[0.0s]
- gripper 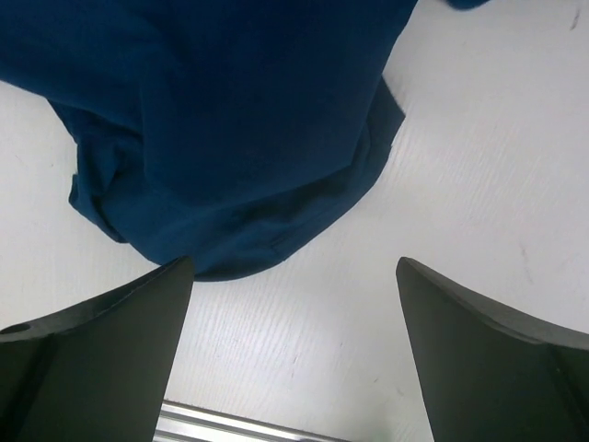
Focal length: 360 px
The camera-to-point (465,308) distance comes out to 9.0 cm.
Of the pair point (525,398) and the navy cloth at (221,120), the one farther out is the navy cloth at (221,120).
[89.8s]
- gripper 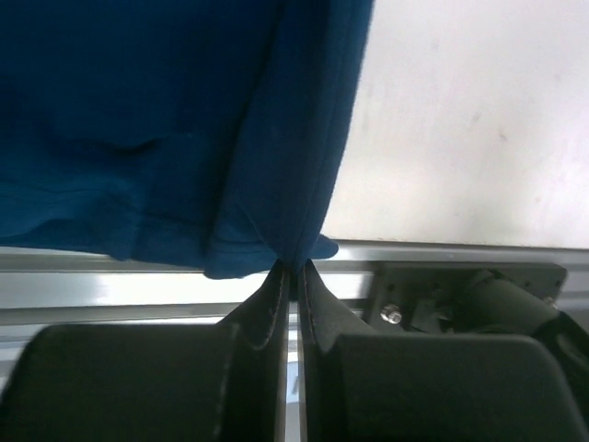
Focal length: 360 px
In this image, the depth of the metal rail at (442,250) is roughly 26.5 cm.
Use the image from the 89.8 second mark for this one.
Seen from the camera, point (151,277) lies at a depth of 19.1 cm.
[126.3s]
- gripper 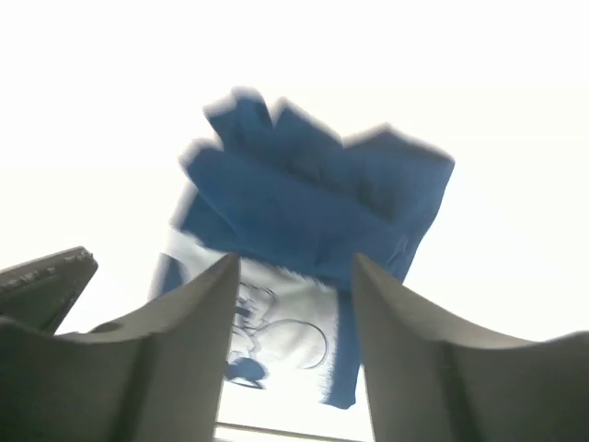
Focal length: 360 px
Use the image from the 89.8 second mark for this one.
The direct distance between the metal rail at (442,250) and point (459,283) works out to 3.2 cm.
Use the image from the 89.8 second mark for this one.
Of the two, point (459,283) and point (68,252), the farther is point (459,283).
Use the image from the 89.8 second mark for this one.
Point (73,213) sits 15.3 cm from the camera.
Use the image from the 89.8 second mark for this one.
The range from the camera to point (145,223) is 17.2 cm.
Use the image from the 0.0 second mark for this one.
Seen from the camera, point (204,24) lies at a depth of 22.7 cm.
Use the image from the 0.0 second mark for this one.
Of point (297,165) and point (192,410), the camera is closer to point (297,165).
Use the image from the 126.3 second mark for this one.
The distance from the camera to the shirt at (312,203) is 25.1 cm.
